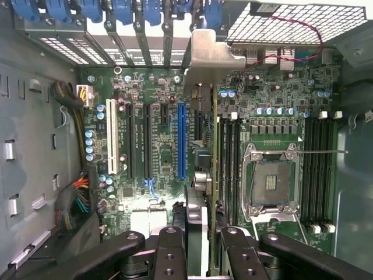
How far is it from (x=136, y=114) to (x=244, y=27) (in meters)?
0.149

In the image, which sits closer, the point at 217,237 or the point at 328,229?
the point at 217,237

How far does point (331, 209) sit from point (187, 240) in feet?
0.911

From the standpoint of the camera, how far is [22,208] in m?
0.165

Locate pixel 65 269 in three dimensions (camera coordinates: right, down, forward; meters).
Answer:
(-0.040, 0.042, 0.076)

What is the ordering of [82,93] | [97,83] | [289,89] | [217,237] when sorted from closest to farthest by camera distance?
[217,237] → [82,93] → [97,83] → [289,89]

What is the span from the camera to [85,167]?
270 mm

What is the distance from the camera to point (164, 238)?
99 millimetres

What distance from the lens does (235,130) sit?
0.284m

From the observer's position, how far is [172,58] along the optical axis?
23.8 centimetres

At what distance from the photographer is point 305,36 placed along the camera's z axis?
223mm

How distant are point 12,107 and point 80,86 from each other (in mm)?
95

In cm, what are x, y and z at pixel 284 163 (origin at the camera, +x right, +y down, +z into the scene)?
(12.7, 2.6, 29.5)

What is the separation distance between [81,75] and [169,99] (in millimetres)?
105

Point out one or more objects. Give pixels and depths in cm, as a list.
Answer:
- processor socket [273,183]: 29.7 cm
- motherboard [156,145]: 28.0 cm
- gpu [205,204]: 13.4 cm

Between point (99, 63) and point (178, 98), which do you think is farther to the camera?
point (178, 98)

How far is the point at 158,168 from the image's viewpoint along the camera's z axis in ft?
0.927

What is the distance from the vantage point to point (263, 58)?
0.258 m
